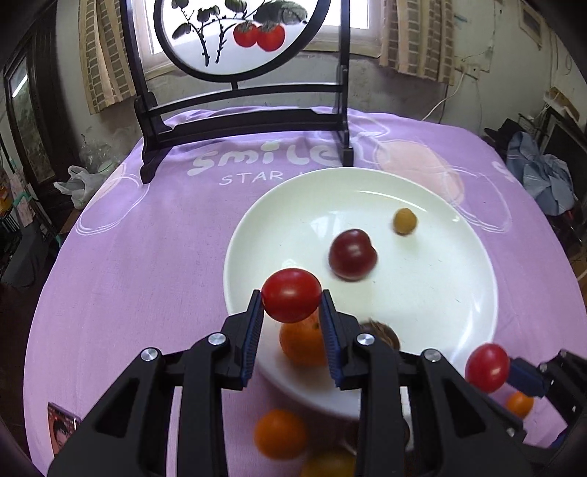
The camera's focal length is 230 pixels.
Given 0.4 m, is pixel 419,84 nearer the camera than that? no
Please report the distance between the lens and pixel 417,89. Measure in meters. 0.731 m
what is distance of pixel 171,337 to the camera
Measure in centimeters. 16.7 cm
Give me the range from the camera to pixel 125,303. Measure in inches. 7.2 in
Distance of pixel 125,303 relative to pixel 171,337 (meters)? 0.071 m
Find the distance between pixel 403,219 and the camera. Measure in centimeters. 21.5 cm
